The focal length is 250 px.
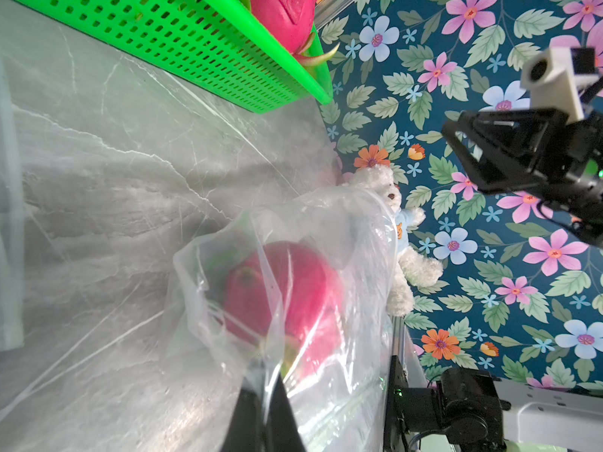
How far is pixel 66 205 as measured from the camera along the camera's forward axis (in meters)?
0.122

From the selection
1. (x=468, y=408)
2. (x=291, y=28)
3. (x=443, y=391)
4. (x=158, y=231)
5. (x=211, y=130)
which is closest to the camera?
(x=158, y=231)

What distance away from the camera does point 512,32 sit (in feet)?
1.878

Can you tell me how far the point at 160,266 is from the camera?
16.2cm

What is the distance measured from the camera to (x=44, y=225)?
0.364 feet

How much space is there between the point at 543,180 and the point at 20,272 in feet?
1.344

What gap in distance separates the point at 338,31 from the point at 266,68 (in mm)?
560

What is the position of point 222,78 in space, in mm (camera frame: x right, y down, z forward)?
(-79, -136, 241)

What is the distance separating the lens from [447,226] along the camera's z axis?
696mm

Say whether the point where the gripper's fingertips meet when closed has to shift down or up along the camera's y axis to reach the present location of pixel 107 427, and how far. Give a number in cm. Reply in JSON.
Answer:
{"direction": "down", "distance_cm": 4.4}

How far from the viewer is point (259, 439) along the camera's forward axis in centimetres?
6.0

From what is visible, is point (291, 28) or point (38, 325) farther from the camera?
point (291, 28)

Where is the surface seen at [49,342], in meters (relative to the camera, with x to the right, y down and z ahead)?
(-0.117, 0.051, 0.102)

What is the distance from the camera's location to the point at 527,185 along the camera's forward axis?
0.977 feet

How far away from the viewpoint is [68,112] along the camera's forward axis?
13.5cm

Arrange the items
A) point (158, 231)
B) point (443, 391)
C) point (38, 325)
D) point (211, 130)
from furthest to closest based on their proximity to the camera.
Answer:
1. point (443, 391)
2. point (211, 130)
3. point (158, 231)
4. point (38, 325)

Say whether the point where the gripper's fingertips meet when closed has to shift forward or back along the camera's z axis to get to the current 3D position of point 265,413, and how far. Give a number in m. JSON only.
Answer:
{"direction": "back", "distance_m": 0.027}

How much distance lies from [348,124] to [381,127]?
0.281ft

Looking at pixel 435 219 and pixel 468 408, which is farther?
pixel 435 219

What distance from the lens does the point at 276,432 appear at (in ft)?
0.200

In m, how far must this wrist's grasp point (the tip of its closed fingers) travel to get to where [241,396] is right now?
0.022

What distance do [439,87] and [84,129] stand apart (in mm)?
708

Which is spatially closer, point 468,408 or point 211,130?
point 211,130

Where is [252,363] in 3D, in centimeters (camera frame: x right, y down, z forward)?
(-1.8, 4.6, 8.7)

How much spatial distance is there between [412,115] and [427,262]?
0.338 metres

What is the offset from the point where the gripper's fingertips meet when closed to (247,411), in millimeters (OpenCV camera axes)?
(-1, -4, -27)

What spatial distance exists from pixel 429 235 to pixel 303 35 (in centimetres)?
60.9
